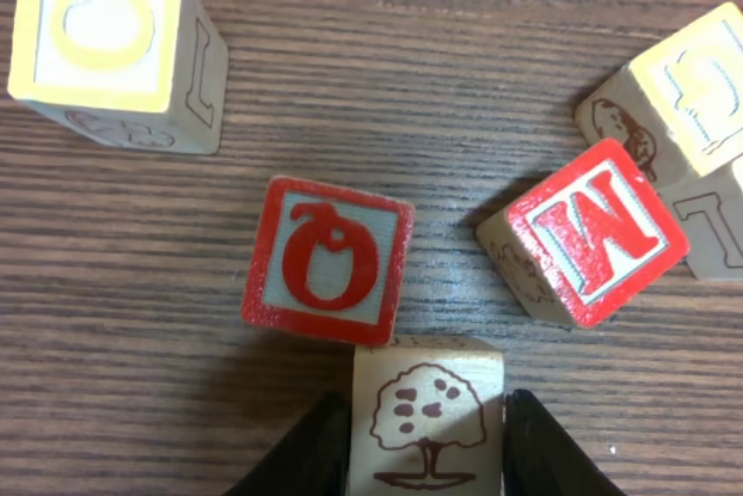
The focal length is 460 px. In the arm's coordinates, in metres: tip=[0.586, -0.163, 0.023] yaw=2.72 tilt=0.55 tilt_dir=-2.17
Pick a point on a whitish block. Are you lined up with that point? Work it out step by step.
Whitish block: at (426, 441)
Where the gripper would land: (415, 415)
Gap right in the image ≈ 0.002 m
Gap up in the image ≈ -0.004 m
Image right, in the arm's axes = (cos(yaw), sin(yaw)) = (cos(2.72), sin(2.72)) = (-0.912, 0.409)
Image up, in the arm's axes = (-sin(yaw), cos(yaw)) = (-0.409, -0.912)
Move = gap right * image right + gap up * image up = 0.002 * (-0.912, 0.409) + (-0.004) * (-0.409, -0.912) = (0.000, 0.004) m
Goal = tip + move = (0.586, -0.163) + (0.000, 0.004) = (0.586, -0.159) m
Distance to move = sqrt(0.000^2 + 0.004^2) = 0.004 m
Lined up (within 0.02 m)? 0.004 < 0.02, so yes
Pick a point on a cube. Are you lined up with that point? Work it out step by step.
Cube: at (120, 62)
Where the gripper would land: (415, 415)
Gap right in the image ≈ -0.060 m
Gap up in the image ≈ 0.070 m
Image right, in the arm's axes = (cos(yaw), sin(yaw)) = (cos(2.72), sin(2.72)) = (-0.912, 0.409)
Image up, in the arm's axes = (-sin(yaw), cos(yaw)) = (-0.409, -0.912)
Move = gap right * image right + gap up * image up = -0.060 * (-0.912, 0.409) + 0.070 * (-0.409, -0.912) = (0.026, -0.088) m
Goal = tip + move = (0.586, -0.163) + (0.026, -0.088) = (0.612, -0.251) m
Distance to move = sqrt(0.026^2 + (-0.088)^2) = 0.092 m
Lined up (within 0.02 m)? 0.092 >= 0.02, so no
